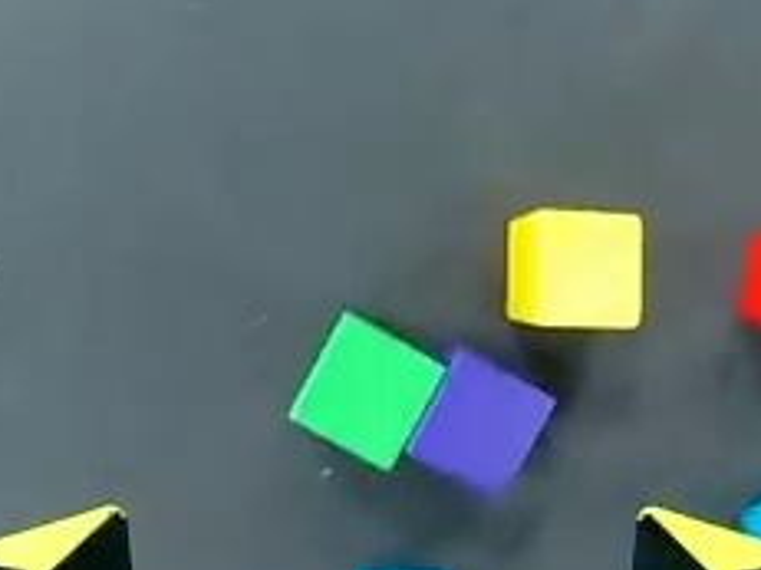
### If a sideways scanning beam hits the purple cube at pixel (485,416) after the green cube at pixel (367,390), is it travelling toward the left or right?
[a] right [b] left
[a] right

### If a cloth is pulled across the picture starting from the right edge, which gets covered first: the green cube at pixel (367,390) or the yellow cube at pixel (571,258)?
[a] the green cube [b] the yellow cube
[b] the yellow cube

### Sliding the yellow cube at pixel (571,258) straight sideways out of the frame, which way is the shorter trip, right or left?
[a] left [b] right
[b] right

